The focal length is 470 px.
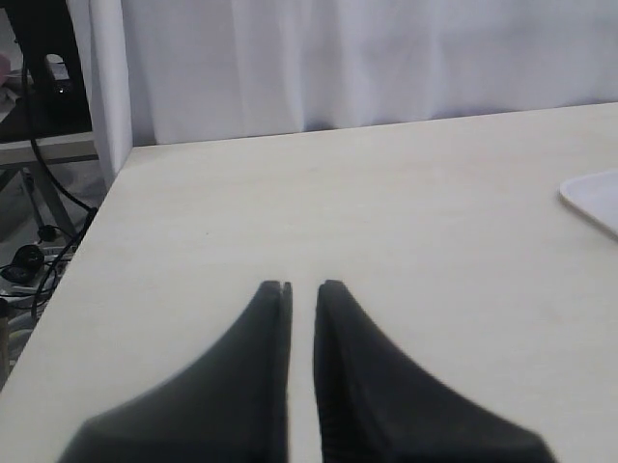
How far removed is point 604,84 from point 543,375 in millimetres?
554

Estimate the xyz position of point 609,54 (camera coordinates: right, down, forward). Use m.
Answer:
(0.425, -0.219, 0.673)

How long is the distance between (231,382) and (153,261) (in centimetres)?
40.0

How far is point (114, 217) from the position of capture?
20.21 inches

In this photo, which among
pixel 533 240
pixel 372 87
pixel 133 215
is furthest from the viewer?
pixel 372 87

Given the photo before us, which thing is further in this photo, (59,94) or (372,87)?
(59,94)

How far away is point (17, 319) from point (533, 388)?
1085mm

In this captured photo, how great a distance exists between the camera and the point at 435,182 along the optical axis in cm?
53.7

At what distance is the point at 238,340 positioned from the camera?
3.29 inches

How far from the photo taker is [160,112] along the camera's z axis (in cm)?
63.7

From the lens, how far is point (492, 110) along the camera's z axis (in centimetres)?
70.1

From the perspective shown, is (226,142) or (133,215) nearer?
(133,215)

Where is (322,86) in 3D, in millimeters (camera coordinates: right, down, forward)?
(20, -168, 644)

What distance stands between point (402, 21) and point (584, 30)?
255 mm

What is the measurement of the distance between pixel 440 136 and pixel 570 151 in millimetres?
153

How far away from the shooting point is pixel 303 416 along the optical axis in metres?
0.30

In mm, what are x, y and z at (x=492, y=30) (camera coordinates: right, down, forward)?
(247, -239, 637)

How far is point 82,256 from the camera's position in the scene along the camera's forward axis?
45.9 centimetres

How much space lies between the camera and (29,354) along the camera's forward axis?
35.9 centimetres

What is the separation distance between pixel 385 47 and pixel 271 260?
0.35 m

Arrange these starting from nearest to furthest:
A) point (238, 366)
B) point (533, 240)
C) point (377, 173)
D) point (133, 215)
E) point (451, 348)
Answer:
point (238, 366)
point (451, 348)
point (533, 240)
point (133, 215)
point (377, 173)

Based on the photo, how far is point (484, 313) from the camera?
0.36 m

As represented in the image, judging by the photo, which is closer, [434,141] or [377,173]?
[377,173]
